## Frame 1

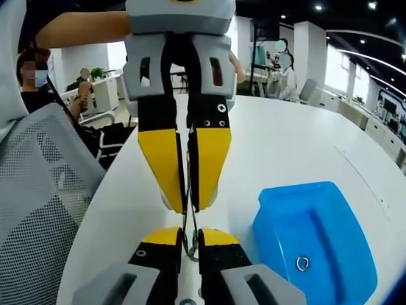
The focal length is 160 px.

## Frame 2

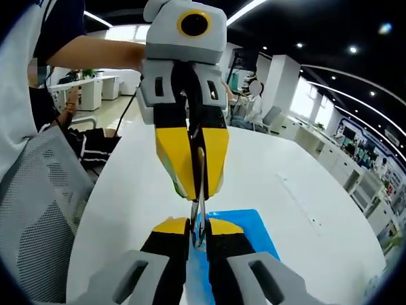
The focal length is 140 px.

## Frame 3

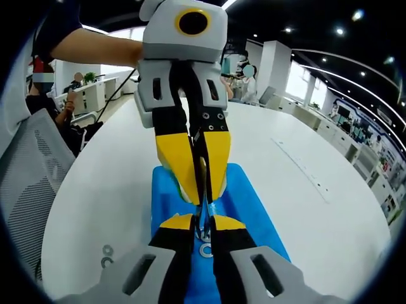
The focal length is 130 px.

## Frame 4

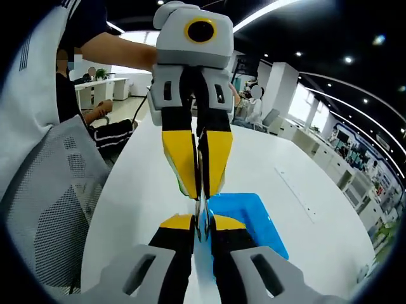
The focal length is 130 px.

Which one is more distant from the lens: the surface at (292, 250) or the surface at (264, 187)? The surface at (264, 187), by depth.
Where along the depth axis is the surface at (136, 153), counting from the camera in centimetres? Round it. Approximately 36 centimetres.
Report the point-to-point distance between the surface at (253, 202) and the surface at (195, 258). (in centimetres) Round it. I get 17 centimetres.
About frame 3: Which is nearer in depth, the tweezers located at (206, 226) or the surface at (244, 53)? The tweezers located at (206, 226) is nearer the lens.
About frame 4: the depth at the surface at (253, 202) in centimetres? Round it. Its depth is about 27 centimetres.
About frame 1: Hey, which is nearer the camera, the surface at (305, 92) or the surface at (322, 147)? That's the surface at (322, 147).
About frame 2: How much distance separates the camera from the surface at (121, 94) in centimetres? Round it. 386 centimetres from the camera.
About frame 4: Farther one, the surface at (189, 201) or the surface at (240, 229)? The surface at (189, 201) is the farther one.
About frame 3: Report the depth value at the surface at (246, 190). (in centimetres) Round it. Estimated at 17 centimetres.
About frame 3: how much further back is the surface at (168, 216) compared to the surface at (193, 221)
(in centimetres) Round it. 7 centimetres farther.
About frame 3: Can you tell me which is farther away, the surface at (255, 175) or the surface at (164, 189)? The surface at (255, 175).
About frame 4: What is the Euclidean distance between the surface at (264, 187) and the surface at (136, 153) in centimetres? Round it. They're about 41 centimetres apart.
